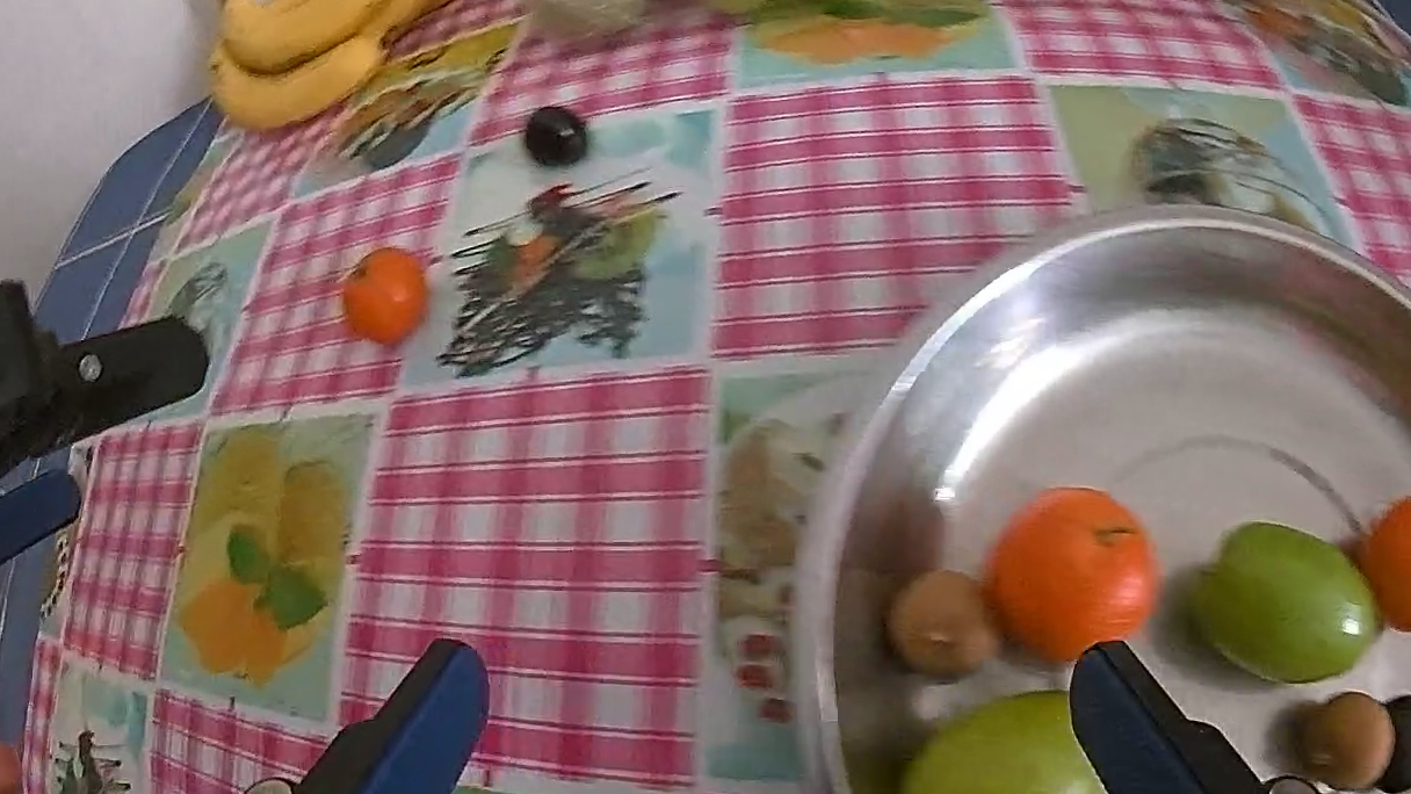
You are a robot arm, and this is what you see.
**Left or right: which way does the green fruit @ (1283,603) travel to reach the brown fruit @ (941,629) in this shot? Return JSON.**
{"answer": "left"}

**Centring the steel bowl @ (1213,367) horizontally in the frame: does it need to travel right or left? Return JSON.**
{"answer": "left"}

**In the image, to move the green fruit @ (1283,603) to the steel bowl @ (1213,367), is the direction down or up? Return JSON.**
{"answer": "up"}

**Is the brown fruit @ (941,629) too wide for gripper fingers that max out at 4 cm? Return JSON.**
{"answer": false}

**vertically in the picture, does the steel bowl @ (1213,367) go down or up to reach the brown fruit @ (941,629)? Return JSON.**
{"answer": "down"}

